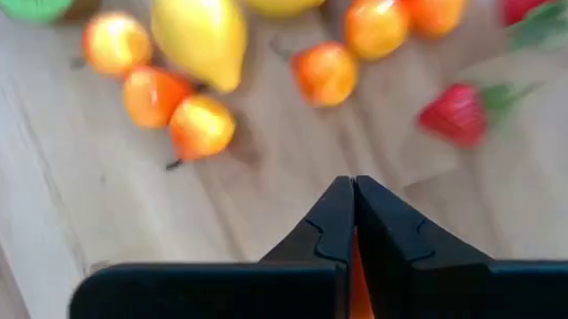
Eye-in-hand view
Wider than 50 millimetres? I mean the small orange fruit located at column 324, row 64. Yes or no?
No.

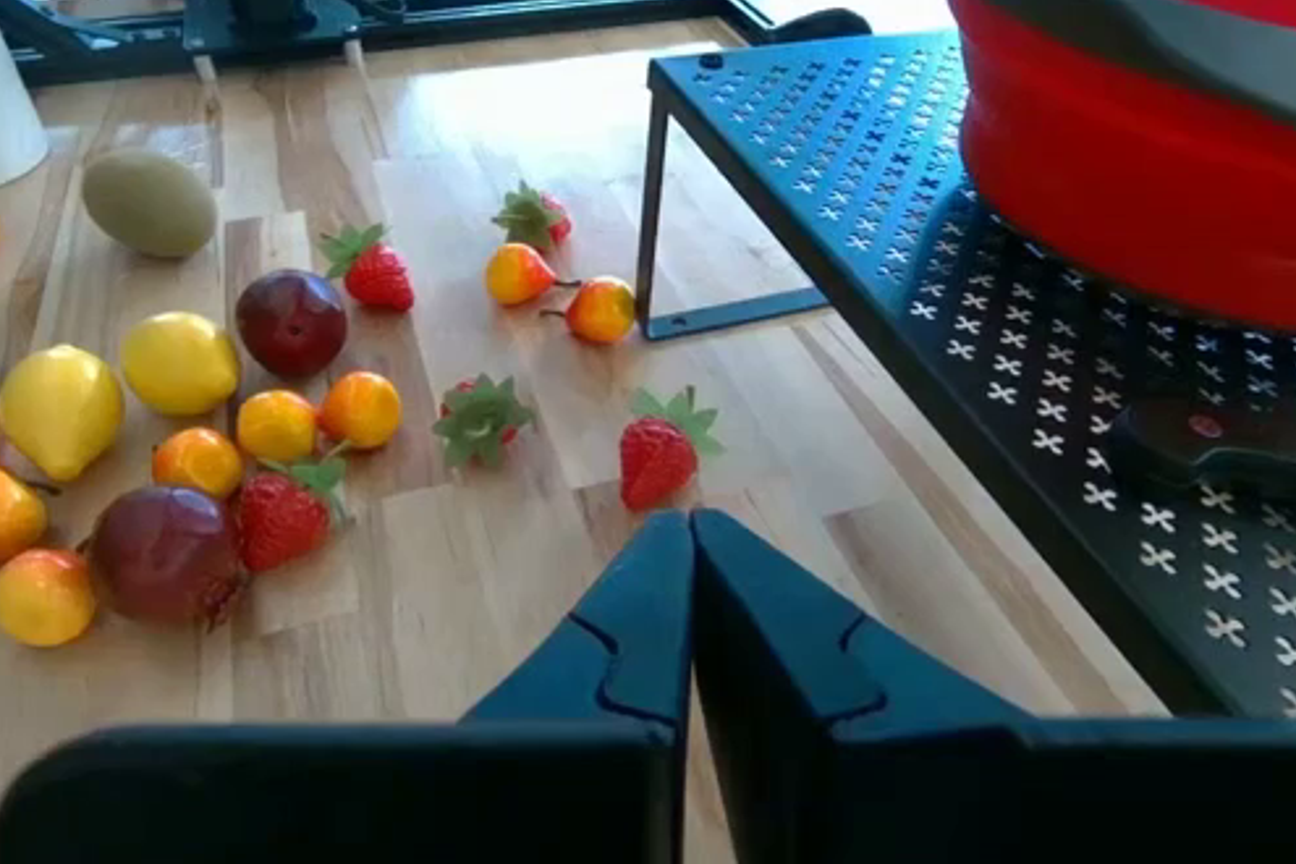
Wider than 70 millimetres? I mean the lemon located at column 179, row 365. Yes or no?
No.

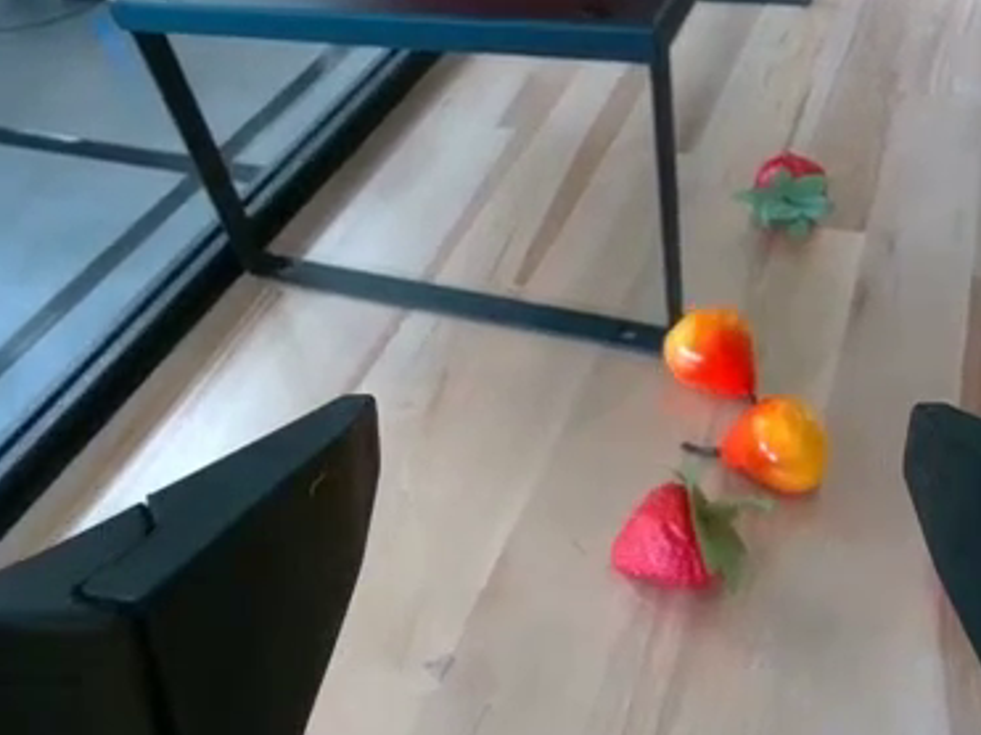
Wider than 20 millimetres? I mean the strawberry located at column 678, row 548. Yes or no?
Yes.

